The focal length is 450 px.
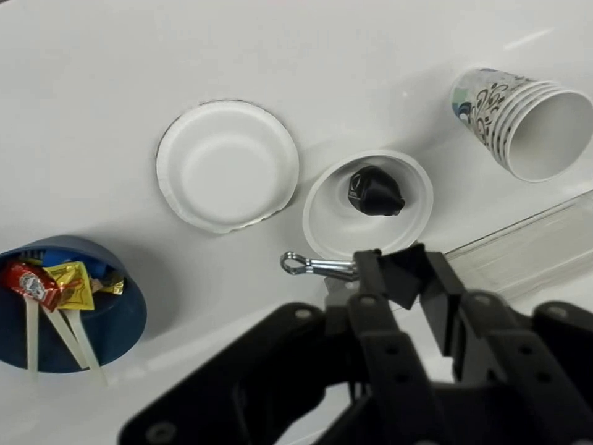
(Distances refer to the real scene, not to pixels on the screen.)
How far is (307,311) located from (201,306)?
19.96 inches

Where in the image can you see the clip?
(326, 266)

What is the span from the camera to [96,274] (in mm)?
508

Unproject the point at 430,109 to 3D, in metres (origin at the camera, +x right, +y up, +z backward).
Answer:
(0.152, 0.127, -0.506)

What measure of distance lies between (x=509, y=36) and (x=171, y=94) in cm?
35.8

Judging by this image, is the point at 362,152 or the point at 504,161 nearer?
the point at 504,161

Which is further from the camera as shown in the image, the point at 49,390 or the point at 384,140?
the point at 49,390

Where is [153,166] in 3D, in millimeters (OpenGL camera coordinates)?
(-151, 59, -489)

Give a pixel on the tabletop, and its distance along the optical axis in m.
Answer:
(76,124), 0.453 m

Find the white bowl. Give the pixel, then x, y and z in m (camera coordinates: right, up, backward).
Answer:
(330, 228), at (0.041, -0.007, -0.553)

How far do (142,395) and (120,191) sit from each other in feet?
1.10

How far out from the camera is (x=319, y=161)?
0.52 meters

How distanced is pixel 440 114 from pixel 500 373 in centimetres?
46.3

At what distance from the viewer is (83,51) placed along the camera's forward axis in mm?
420

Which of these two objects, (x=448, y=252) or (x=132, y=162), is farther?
(x=448, y=252)

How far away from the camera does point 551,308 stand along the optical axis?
11.7 cm

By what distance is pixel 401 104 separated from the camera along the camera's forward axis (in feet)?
1.63

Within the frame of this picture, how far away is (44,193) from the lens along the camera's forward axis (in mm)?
485

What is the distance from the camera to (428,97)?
1.630 ft

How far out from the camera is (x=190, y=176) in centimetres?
47.5
